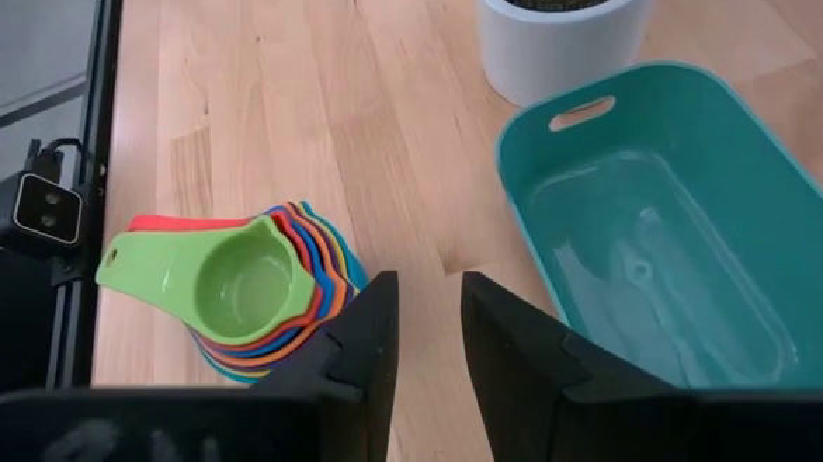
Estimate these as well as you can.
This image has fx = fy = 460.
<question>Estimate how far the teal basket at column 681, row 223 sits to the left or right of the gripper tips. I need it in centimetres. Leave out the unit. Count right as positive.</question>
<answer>13.6</answer>
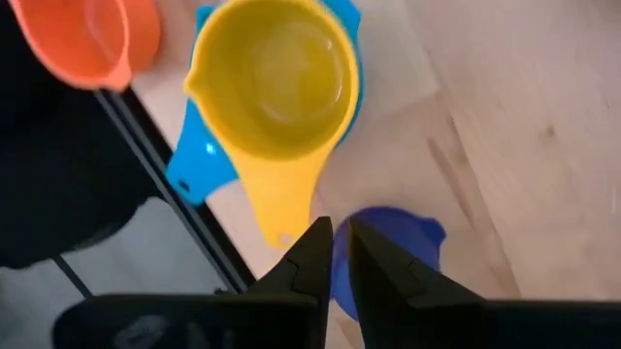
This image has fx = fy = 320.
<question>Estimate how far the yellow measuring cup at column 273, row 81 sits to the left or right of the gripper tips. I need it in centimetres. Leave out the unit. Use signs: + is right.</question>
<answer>-3.2</answer>
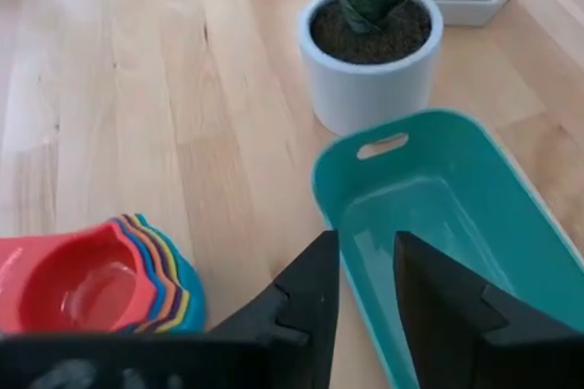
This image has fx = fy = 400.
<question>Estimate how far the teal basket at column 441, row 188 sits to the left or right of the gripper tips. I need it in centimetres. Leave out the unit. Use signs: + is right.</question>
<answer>6.3</answer>
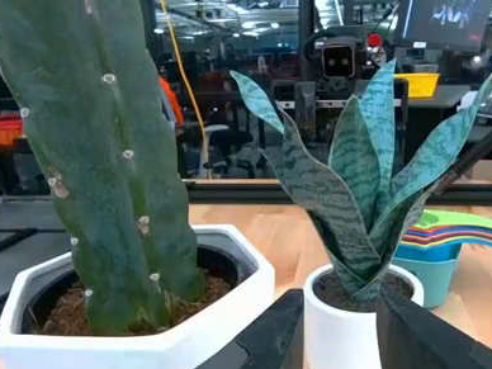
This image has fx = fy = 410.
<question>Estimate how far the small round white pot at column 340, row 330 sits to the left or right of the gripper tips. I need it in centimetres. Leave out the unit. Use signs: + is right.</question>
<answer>1.9</answer>
